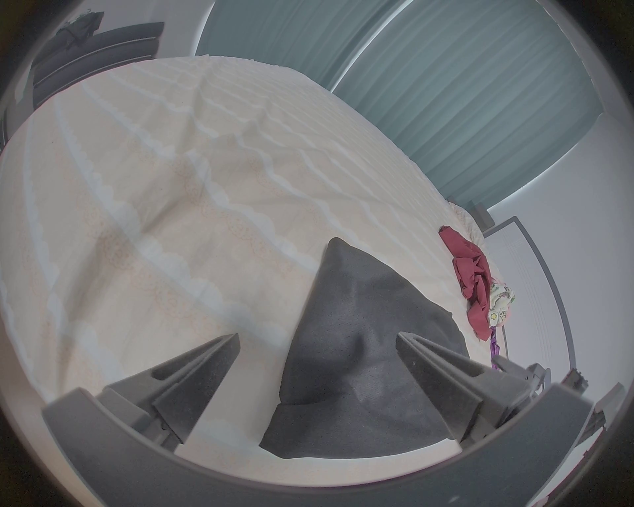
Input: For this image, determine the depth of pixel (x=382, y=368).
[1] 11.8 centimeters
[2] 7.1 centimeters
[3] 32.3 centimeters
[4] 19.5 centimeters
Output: 1
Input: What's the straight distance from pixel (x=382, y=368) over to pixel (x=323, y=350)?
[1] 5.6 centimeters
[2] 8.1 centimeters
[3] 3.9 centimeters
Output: 1
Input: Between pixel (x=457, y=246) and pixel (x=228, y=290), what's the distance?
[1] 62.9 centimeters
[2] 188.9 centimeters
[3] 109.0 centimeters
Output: 1
